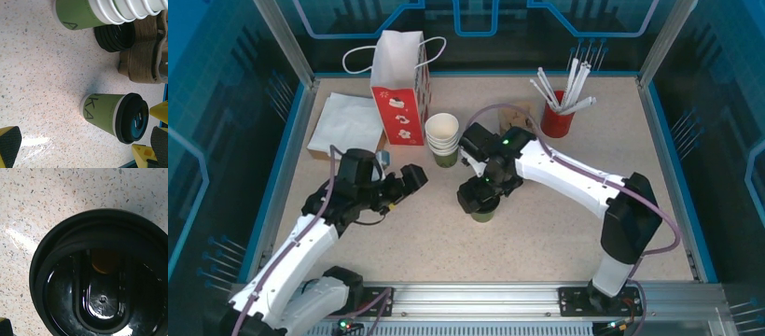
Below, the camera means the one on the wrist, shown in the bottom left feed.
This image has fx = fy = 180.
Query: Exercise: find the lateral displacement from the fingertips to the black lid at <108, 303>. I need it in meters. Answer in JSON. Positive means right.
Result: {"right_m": 0.004}
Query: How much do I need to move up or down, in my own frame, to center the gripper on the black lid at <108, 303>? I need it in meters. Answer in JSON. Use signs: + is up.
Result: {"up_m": 0.011}
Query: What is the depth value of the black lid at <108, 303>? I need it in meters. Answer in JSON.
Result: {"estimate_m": 0.092}
